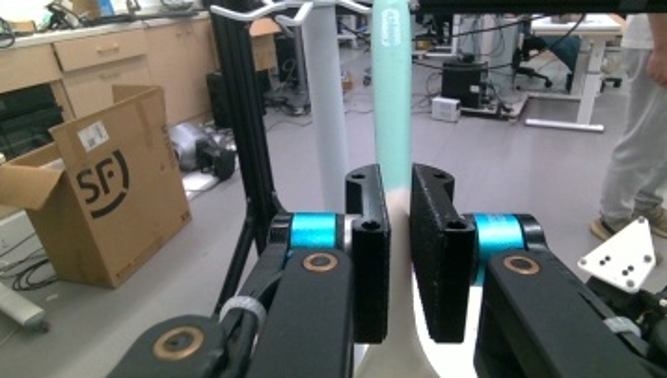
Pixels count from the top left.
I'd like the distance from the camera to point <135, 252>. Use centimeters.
Depth: 170.0 centimeters.
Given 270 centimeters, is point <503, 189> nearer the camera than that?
yes
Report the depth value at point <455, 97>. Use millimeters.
Around 3066 millimeters.
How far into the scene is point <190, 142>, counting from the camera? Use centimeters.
Point <190, 142> sits about 238.0 centimeters away.
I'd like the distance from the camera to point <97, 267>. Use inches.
It's about 62.5 inches away.
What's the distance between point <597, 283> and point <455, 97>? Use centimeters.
I'd say 290.4 centimeters.
